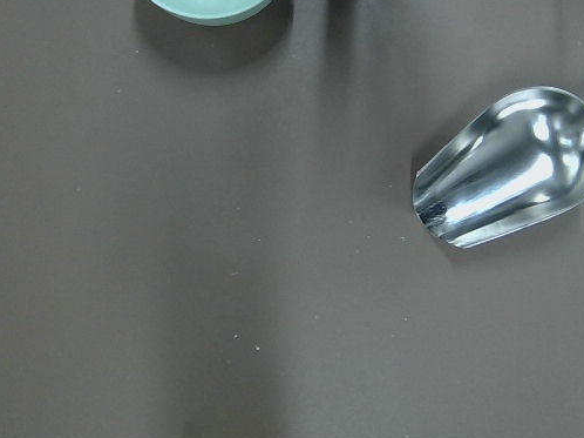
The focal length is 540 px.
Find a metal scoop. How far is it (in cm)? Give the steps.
Location: (525, 161)
Endpoints: (538, 87), (582, 201)
Span in the image = √((582 − 538)² + (201 − 87)²) = 122 px
Real span ≈ 9.2 cm
Distance from the camera = focal length × real span ÷ span in the image = 540 × 9.2 ÷ 122 = 40.7 cm
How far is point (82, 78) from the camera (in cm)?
45.0
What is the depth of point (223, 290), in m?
0.427
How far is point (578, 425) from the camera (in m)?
0.416
